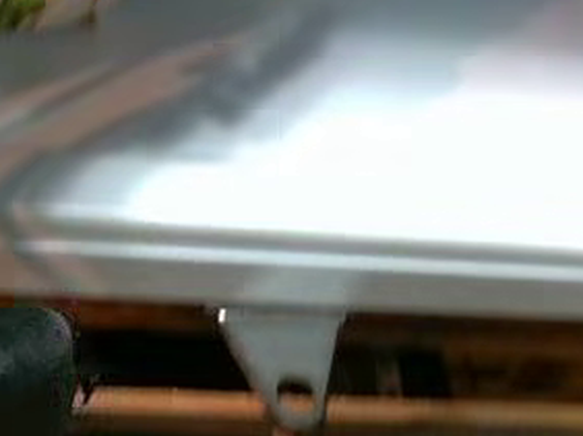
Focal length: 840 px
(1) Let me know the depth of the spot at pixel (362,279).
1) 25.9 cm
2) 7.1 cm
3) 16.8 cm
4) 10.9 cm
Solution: 1
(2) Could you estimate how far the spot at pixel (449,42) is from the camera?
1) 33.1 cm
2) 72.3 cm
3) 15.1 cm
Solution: 1
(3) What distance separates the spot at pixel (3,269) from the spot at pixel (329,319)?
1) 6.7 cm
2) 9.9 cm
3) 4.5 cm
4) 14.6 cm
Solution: 2
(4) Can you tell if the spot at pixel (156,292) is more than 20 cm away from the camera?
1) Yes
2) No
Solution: 1
